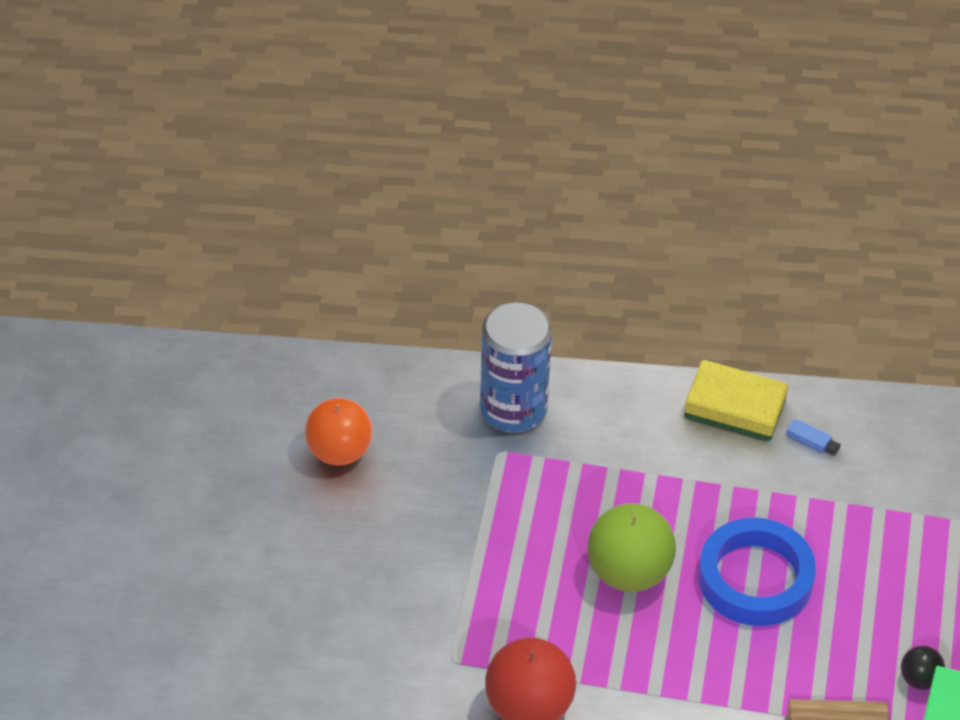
Please give distance of the plug located at (812, 437) from the can located at (515, 367). [metres] 0.30 metres
Please give distance of the spot at pixel (274, 49) from the ball located at (920, 666). [metres] 2.04 metres
Please give distance of the spot at pixel (629, 329) from the spot at pixel (291, 486). [metres] 1.31 metres
Please give distance of the spot at pixel (736, 391) from the spot at pixel (932, 649). [metres] 0.35 metres
Please give distance of the spot at pixel (419, 70) from the spot at pixel (508, 345). [metres] 1.68 metres
Distance of the ball located at (920, 666) from camera < 1.1 metres? (Y/N) N
how much deeper in the frame is the spot at pixel (629, 329) than the can located at (515, 367)
[metres] 1.28 metres
does the spot at pixel (274, 49) sit further than 2.5 metres away from the lens
(Y/N) Y
